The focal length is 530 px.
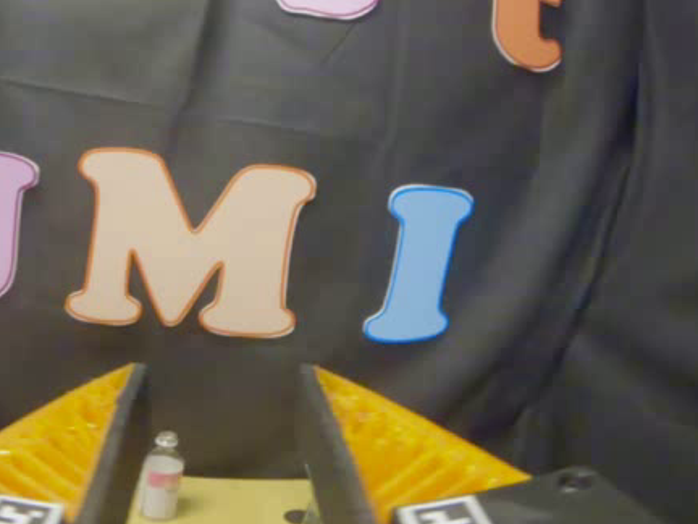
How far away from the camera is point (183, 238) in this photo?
2.486 feet

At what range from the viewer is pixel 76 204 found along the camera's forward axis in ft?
2.320

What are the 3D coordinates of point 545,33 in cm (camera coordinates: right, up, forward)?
(42.0, 48.2, 90.0)

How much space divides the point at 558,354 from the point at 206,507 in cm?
71.9

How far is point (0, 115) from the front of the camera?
645mm

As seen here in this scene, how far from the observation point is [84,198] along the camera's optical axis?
710 millimetres

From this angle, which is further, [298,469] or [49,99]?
[298,469]

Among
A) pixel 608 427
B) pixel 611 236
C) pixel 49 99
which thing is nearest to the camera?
pixel 49 99

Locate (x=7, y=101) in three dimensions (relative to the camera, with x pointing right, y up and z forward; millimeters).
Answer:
(-531, 269, 646)

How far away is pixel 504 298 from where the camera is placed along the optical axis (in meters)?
0.921

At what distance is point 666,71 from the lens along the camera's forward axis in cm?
91.5

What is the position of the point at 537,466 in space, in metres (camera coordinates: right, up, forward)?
(0.405, -0.491, 0.958)

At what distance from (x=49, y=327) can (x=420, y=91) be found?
2.485ft

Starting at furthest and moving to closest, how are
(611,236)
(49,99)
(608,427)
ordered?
(611,236) > (608,427) > (49,99)

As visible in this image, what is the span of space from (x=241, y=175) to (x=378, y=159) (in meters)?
0.225

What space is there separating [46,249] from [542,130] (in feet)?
2.962

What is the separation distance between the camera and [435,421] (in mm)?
936

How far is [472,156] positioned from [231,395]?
24.01 inches

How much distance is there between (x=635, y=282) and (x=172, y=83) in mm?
935

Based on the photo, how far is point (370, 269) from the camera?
33.52 inches

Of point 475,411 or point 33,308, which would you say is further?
point 475,411

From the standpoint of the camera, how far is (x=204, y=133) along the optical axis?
745 millimetres
